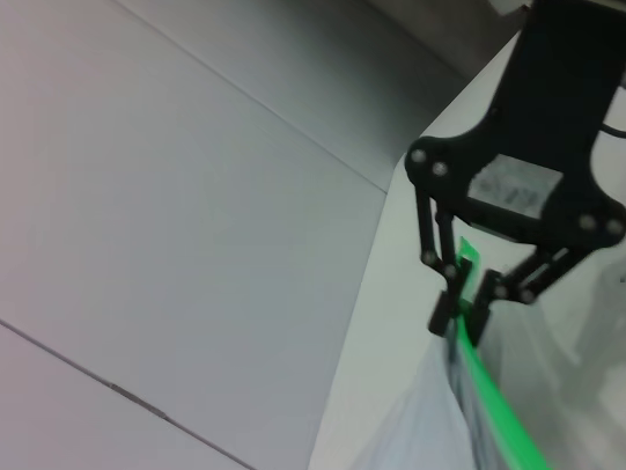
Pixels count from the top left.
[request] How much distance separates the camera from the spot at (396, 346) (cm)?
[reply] 51.8 centimetres.
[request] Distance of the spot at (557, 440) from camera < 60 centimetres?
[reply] yes
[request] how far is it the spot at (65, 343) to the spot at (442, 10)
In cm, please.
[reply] About 59.4 centimetres.
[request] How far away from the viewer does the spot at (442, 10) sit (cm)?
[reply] I'd say 85.4 centimetres.
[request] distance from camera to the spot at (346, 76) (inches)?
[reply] 33.8 inches from the camera.
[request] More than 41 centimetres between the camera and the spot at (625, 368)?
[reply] no
